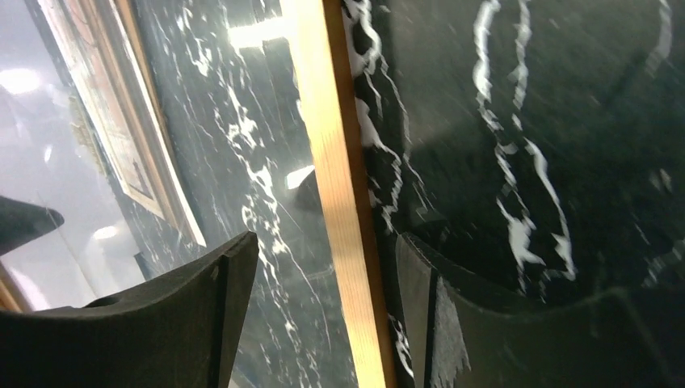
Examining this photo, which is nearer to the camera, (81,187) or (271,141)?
(271,141)

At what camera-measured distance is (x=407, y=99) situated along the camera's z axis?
0.124 meters

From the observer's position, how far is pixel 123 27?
28.0 centimetres

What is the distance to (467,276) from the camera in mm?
92

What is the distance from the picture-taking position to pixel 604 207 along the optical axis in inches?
3.68

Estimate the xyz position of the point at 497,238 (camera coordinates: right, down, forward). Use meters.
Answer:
(0.053, 0.014, 0.120)

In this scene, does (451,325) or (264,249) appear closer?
(451,325)

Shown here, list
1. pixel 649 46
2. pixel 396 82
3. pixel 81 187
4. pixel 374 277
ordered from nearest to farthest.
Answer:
pixel 649 46
pixel 396 82
pixel 374 277
pixel 81 187

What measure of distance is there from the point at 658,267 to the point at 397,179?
8.4cm

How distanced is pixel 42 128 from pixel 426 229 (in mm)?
759

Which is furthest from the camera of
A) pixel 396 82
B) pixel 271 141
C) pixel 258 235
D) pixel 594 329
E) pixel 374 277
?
pixel 258 235

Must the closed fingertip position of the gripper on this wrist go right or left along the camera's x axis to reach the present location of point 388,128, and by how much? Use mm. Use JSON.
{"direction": "right", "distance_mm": 25}

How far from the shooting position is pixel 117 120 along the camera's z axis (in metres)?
0.416

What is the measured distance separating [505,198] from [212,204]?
25.4 cm

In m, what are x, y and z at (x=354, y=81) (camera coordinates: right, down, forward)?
(0.004, -0.046, 0.139)

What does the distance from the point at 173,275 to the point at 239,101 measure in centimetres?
13.7

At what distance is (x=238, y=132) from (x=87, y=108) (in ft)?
1.414

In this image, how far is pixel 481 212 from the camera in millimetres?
121

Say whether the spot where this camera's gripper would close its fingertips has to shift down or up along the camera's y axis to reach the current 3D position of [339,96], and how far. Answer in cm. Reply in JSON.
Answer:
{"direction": "up", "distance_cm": 5.5}

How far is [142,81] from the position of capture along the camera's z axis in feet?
0.963

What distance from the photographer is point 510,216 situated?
114mm

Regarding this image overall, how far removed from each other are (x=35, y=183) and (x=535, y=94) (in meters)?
0.804

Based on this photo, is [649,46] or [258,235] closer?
[649,46]

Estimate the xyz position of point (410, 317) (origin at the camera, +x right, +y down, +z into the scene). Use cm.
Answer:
(2.3, 4.1, 12.0)

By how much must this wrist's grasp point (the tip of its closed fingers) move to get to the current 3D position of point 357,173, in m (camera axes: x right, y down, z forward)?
(0.014, -0.027, -0.007)

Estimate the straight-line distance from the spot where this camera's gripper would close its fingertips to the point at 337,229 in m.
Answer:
0.007

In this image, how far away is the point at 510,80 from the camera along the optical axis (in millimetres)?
98
